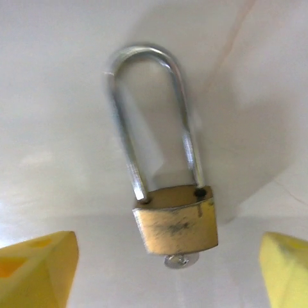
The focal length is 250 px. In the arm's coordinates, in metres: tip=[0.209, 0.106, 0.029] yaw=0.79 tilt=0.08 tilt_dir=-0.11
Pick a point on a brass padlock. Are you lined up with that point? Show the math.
Brass padlock: pixel (176, 224)
Spot straight below the gripper: (169, 238)
Gap right in the image ≈ 0.004 m
Gap up in the image ≈ 0.006 m
Image right, in the arm's axes = (cos(yaw), sin(yaw)) = (cos(0.79), sin(0.79)) = (0.704, 0.710)
Image up, in the arm's axes = (-sin(yaw), cos(yaw)) = (-0.710, 0.704)
Move = gap right · image right + gap up · image up = 0.004 · (0.704, 0.710) + 0.006 · (-0.710, 0.704) = (-0.001, 0.007) m
Goal = tip + move = (0.209, 0.106) + (-0.001, 0.007) = (0.208, 0.113) m
Length of the move = √((-0.001)² + 0.007²) = 0.007 m
Lined up (within 0.02 m)? 0.007 < 0.02, so yes
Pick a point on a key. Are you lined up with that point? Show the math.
Key: pixel (181, 260)
Spot straight below the gripper: (169, 238)
Gap right in the image ≈ 0.006 m
Gap up in the image ≈ -0.021 m
Image right, in the arm's axes = (cos(yaw), sin(yaw)) = (cos(0.79), sin(0.79)) = (0.704, 0.710)
Image up, in the arm's axes = (-sin(yaw), cos(yaw)) = (-0.710, 0.704)
Move = gap right · image right + gap up · image up = 0.006 · (0.704, 0.710) + (-0.021) · (-0.710, 0.704) = (0.019, -0.011) m
Goal = tip + move = (0.209, 0.106) + (0.019, -0.011) = (0.228, 0.095) m
Length of the move = √(0.019² + (-0.011)²) = 0.022 m
Lined up (within 0.02 m)? 0.022 ≥ 0.02, so no
